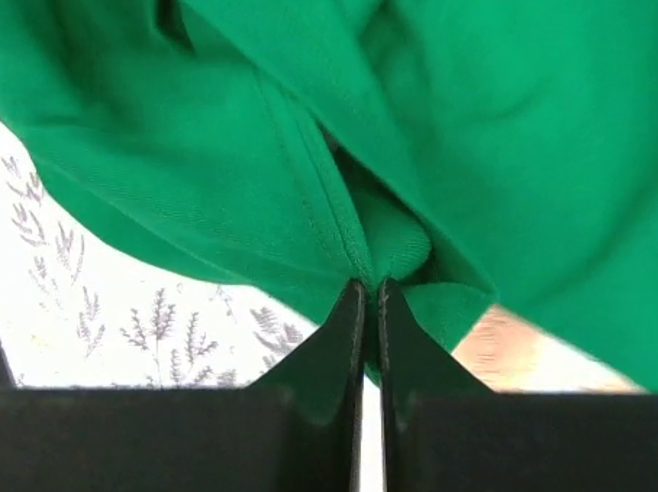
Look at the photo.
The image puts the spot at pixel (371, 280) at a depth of 14.7 cm.
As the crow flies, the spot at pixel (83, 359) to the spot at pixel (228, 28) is 19.2 cm.
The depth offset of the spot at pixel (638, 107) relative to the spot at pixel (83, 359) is -9.2 cm.
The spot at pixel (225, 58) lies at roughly 19.2 cm from the camera.
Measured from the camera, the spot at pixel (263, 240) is 16.3 cm away.
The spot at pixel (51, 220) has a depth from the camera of 28.2 cm.
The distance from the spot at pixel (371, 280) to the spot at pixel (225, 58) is 9.7 cm.
